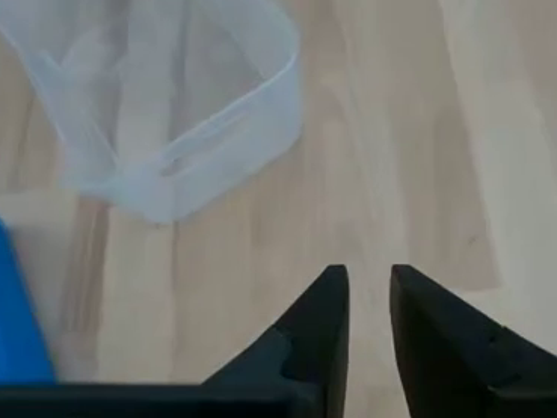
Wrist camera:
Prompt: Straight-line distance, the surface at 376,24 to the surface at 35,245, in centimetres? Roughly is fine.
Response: 27

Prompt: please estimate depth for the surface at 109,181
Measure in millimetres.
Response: 335

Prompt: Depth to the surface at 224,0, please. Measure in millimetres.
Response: 375

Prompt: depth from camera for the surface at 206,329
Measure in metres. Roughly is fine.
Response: 0.29

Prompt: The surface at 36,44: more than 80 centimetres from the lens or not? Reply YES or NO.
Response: NO

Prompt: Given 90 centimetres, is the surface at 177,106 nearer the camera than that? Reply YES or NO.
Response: YES

